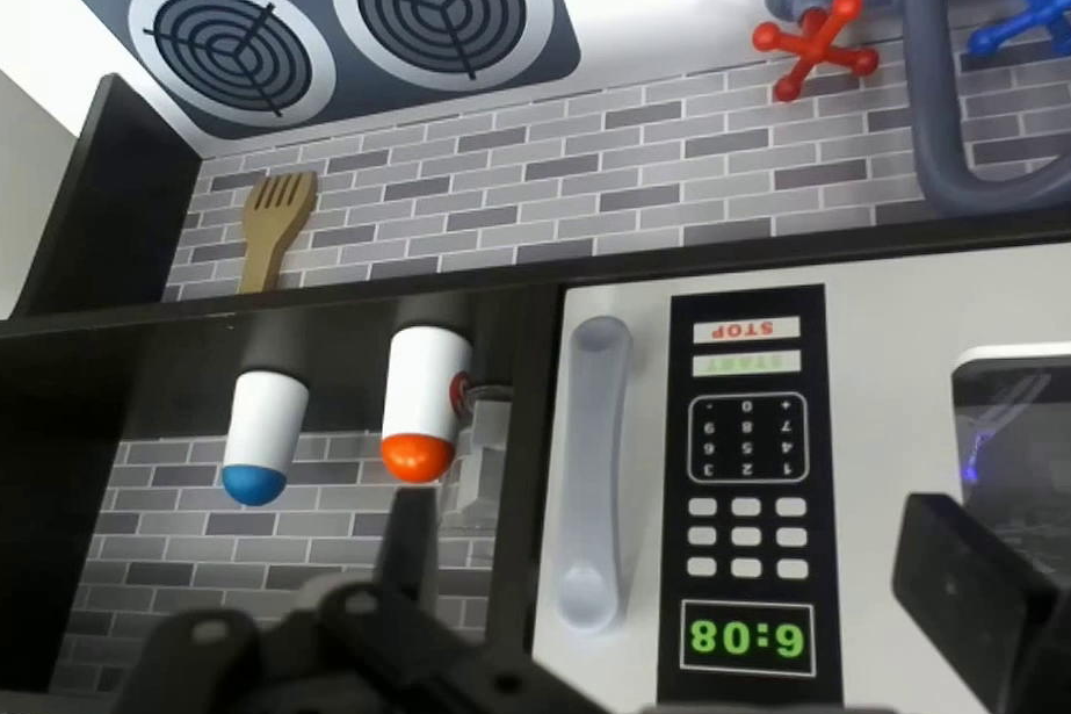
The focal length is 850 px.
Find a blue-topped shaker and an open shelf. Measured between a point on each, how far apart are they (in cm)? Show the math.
Blue-topped shaker: pixel (267, 431), depth: about 38.0 cm
Open shelf: pixel (166, 358), depth: about 38.9 cm
Offset in the image plane: about 5.9 cm
Depth offset = 38.9 - 38.0 = 0.9 cm
Total distance = sqrt(offset in the image plane^2 + depth offset^2) = sqrt(5.9^2 + 0.9^2) = 6.0 cm
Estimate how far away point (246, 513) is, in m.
0.45
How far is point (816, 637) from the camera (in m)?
0.23
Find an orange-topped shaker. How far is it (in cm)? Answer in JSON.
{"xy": [424, 397], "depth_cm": 32.3}
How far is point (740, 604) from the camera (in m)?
0.24
